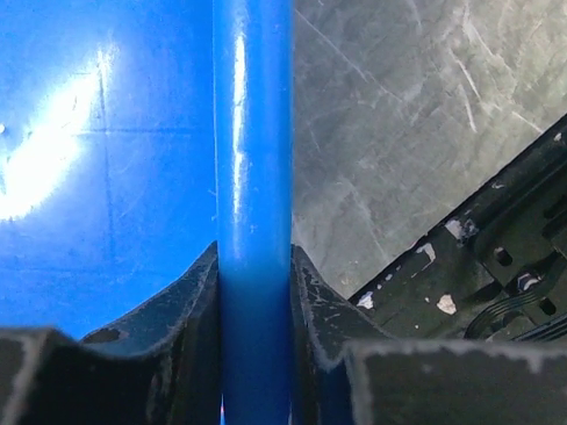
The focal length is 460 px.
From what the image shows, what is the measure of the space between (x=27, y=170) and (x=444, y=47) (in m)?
0.216

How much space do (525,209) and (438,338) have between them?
0.081 m

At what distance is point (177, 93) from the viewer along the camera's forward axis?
0.706ft

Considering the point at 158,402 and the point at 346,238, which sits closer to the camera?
the point at 158,402

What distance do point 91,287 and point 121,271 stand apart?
1.9cm

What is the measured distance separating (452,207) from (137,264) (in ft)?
0.535

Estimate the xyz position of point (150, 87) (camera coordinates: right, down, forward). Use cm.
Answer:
(-6.4, -6.0, 21.5)

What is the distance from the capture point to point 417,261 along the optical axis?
23.7 centimetres

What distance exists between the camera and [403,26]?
21.3cm

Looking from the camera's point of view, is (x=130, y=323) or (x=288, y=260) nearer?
(x=130, y=323)

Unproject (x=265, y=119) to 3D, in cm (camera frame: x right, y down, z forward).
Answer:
(-0.4, -2.3, 11.0)

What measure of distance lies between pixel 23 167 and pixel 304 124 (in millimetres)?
146

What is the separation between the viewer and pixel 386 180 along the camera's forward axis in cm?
23.0

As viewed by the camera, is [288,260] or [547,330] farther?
[547,330]

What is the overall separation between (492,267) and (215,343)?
6.72 inches

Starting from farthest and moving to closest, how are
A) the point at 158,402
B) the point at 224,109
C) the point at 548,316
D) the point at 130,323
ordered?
the point at 548,316
the point at 224,109
the point at 130,323
the point at 158,402

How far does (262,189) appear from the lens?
113 millimetres

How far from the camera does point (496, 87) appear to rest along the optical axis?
21.7cm

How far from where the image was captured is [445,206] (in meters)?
0.231

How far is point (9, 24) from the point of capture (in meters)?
0.216

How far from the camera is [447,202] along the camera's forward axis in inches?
9.06

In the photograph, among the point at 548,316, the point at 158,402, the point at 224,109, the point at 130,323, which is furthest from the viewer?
the point at 548,316

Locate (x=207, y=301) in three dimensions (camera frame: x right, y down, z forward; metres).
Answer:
(-0.016, 0.019, 0.099)
